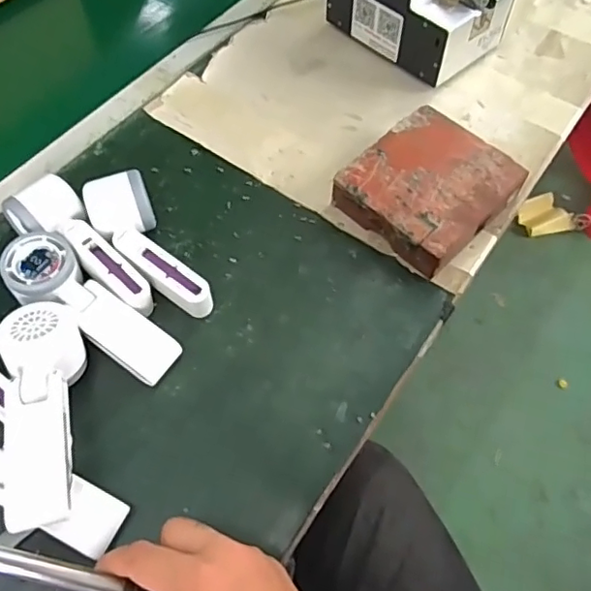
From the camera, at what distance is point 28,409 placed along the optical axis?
1.348 feet

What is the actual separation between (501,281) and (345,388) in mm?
1006

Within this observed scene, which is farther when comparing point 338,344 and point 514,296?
point 514,296

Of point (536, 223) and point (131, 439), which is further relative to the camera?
point (536, 223)

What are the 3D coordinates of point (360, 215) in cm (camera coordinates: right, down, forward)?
(6.2, -7.7, 53.9)

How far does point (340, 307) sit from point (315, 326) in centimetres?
2.9

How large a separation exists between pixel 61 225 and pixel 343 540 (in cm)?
37.2

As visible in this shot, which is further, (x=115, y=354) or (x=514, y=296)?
(x=514, y=296)

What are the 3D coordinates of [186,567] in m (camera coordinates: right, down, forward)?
(-0.063, 0.156, 0.339)

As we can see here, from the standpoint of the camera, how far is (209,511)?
438 mm

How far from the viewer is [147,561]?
34.9cm

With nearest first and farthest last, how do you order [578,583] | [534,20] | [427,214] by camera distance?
[427,214] < [534,20] < [578,583]

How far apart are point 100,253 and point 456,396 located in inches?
36.35

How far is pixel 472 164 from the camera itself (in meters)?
0.546

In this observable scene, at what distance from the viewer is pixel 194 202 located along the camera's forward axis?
1.898 ft

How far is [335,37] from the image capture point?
2.292ft

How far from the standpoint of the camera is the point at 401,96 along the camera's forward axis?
64.6 cm

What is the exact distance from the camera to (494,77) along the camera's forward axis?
0.663 metres

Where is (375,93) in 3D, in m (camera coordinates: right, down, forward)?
(0.094, -0.237, 0.652)

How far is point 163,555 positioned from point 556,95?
62.1 cm

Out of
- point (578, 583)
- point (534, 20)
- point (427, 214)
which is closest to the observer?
point (427, 214)

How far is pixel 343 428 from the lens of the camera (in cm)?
46.1

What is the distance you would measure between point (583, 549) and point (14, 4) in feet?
4.313
